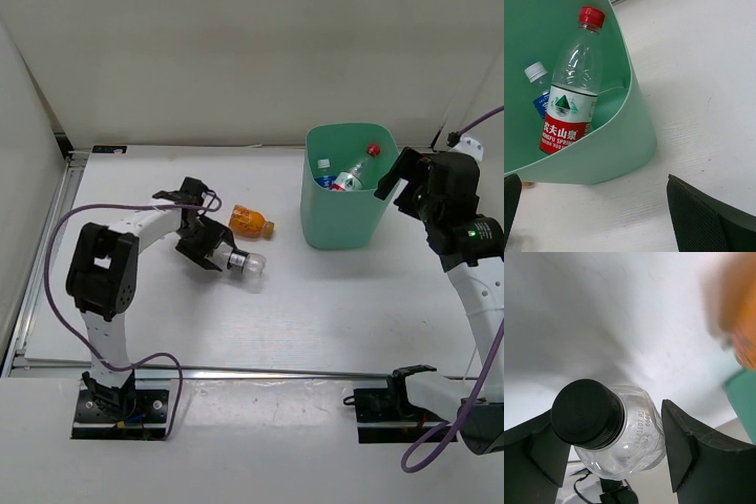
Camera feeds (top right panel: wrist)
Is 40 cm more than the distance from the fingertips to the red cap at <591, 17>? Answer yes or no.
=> Yes.
